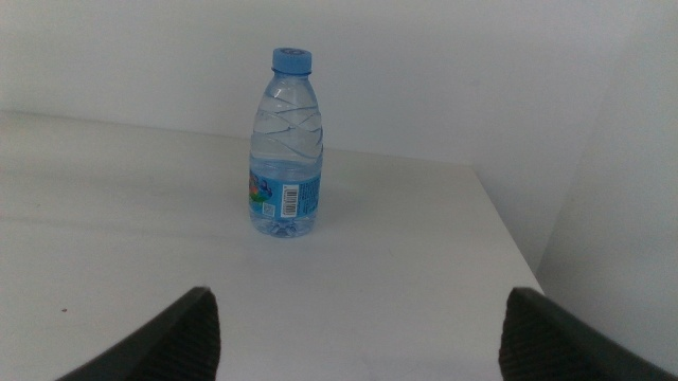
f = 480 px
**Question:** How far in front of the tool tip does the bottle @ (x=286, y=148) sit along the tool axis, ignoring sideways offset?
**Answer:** approximately 30.3 centimetres

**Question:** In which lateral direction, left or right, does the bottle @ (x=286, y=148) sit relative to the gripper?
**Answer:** left

